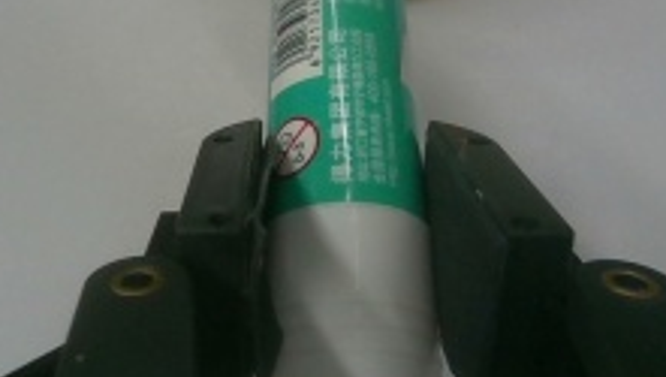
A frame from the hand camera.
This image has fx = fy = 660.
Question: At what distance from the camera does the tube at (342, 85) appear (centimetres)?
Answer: That's 10.6 cm.

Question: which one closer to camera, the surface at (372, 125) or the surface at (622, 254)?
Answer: Going with the surface at (372, 125).

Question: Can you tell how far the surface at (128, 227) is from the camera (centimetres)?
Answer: I'd estimate 21.6 cm.

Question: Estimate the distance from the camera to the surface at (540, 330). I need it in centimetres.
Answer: Depth: 7.8 cm.

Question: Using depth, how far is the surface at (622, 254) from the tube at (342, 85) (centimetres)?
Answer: It's about 12.7 cm.

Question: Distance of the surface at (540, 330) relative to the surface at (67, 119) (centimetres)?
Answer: I get 20.7 cm.

